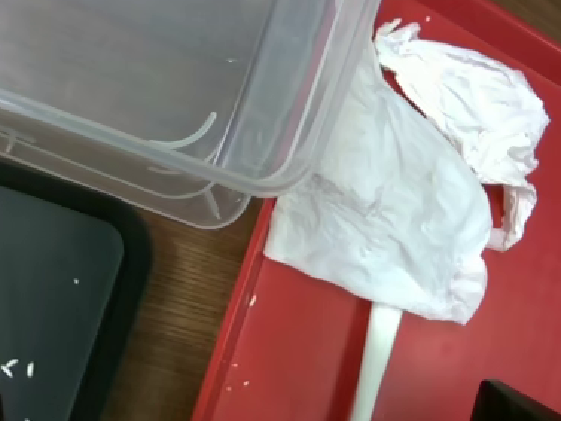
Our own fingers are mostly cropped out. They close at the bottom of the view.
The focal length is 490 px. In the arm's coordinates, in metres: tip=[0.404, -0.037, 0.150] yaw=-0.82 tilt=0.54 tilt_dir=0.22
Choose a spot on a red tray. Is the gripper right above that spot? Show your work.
Red tray: at (549, 338)
Where the gripper would land: (149, 299)
Offset right in the image ≈ 0.271 m
Offset up in the image ≈ -0.035 m
Image right, in the arm's axes = (cos(yaw), sin(yaw)) = (cos(-0.82), sin(-0.82)) = (0.682, -0.731)
Image up, in the arm's axes = (-sin(yaw), cos(yaw)) = (0.731, 0.682)
Move = offset right · image right + offset up · image up = 0.271 · (0.682, -0.731) + (-0.035) · (0.731, 0.682) = (0.159, -0.222) m
Goal = tip + move = (0.404, -0.037) + (0.159, -0.222) = (0.563, -0.259) m
Distance to move = √(0.159² + (-0.222)²) = 0.273 m
Lined up (within 0.02 m)? 0.273 ≥ 0.02, so no
